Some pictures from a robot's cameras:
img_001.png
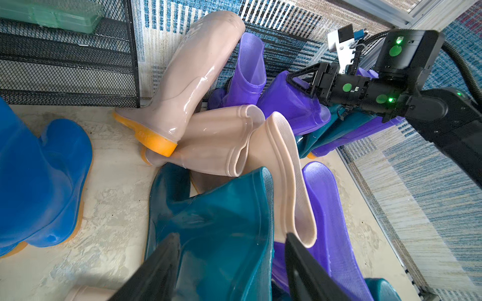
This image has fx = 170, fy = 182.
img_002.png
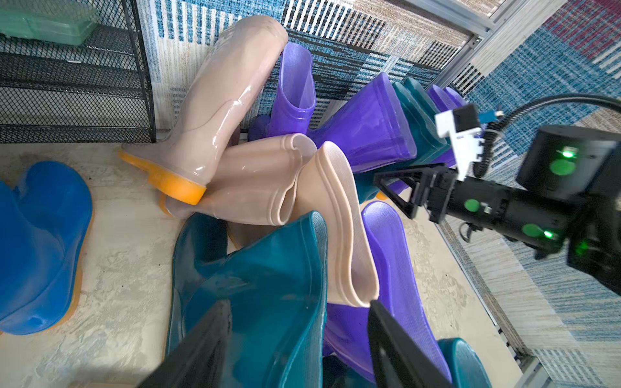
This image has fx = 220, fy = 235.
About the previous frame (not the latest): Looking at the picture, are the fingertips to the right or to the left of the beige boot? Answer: right
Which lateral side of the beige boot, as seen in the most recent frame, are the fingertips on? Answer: right
